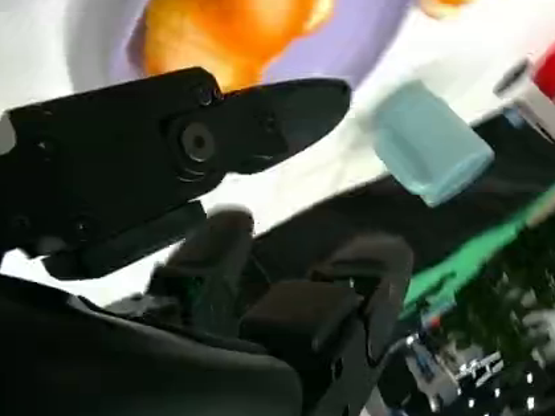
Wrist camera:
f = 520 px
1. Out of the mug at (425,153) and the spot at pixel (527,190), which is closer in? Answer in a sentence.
In the comparison between the mug at (425,153) and the spot at pixel (527,190), the closer to the camera is the mug at (425,153).
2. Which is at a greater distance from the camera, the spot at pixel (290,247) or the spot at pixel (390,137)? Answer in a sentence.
Out of the spot at pixel (290,247) and the spot at pixel (390,137), the one further from the camera is the spot at pixel (290,247).
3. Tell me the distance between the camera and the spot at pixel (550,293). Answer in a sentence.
The camera is separated from the spot at pixel (550,293) by 363.5 cm.
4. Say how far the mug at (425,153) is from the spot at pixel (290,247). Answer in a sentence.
The distance from the mug at (425,153) to the spot at pixel (290,247) is 45.8 cm.
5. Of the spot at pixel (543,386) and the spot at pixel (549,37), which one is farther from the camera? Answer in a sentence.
Depth comparison of the spot at pixel (549,37) and the spot at pixel (543,386): the farther is the spot at pixel (543,386).
